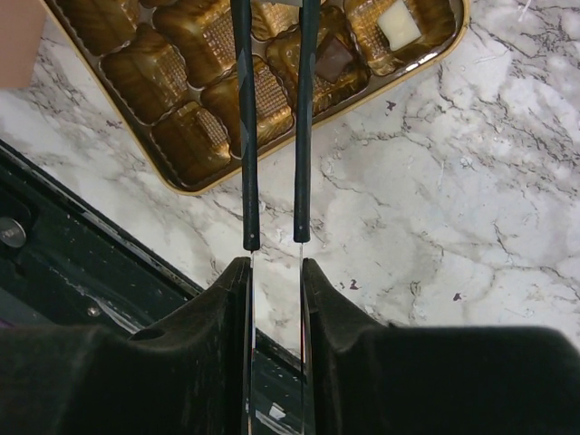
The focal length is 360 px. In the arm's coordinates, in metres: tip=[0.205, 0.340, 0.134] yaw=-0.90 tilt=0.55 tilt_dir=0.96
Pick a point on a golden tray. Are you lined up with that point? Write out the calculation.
Golden tray: pixel (159, 56)
Spot straight below the gripper: (313, 191)
Error right in the picture ≈ -0.097 m
Error up in the picture ≈ 0.091 m
Picture right, in the arm's axes = (cos(yaw), sin(yaw)) = (cos(-0.90), sin(-0.90)) = (0.622, -0.783)
Picture up, in the arm's axes = (-sin(yaw), cos(yaw)) = (0.783, 0.622)
Move = error right * picture right + error up * picture up = -0.097 * (0.622, -0.783) + 0.091 * (0.783, 0.622) = (0.011, 0.133) m
Target = tip + move = (0.205, 0.340) + (0.011, 0.133) = (0.216, 0.473) m
Length of the move = sqrt(0.011^2 + 0.133^2) = 0.133 m
Lined up (within 0.02 m)? 0.133 >= 0.02, so no
